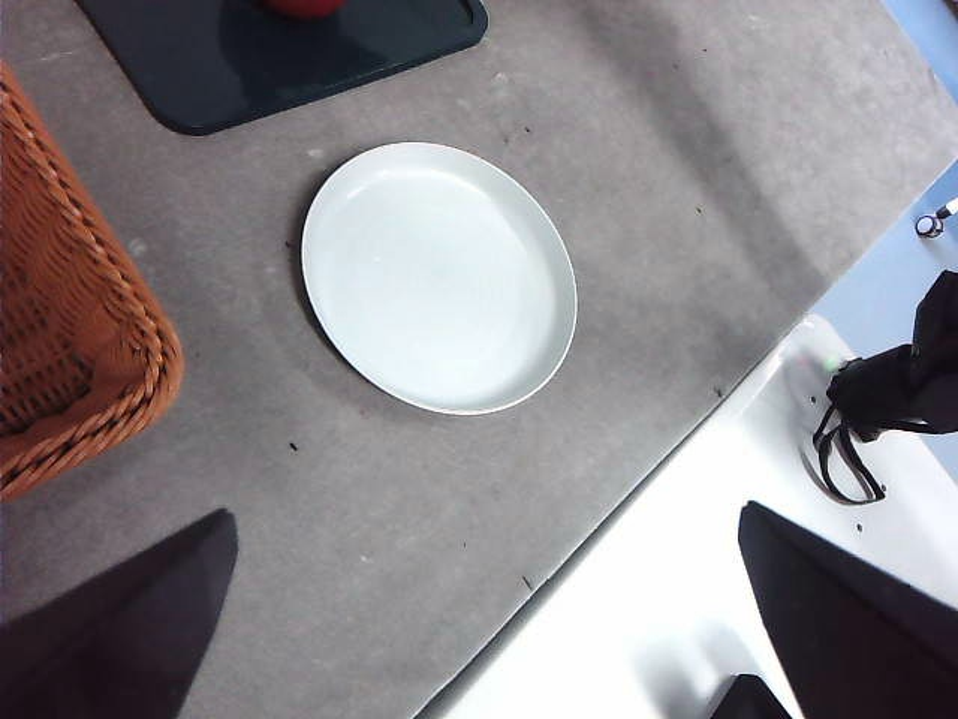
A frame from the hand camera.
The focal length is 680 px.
(1) What left-right shift would put the TCP in line with the tray @ x=226, y=68 (mm)? Tell me briefly.
Solution: The left/right displacement of the tray @ x=226, y=68 relative to the tool tip is 165 millimeters left.
(2) Find the depth of the tray @ x=226, y=68. Report lengths in mm. Tell me briefly.
Solution: The tray @ x=226, y=68 sits 425 millimeters from the camera.
(3) Teleop question: on the wrist feed, do I drive up or down to aim at the tray @ x=226, y=68? Tell me briefly.
Solution: In the gripper's camera frame, the direction toward the tray @ x=226, y=68 is up.
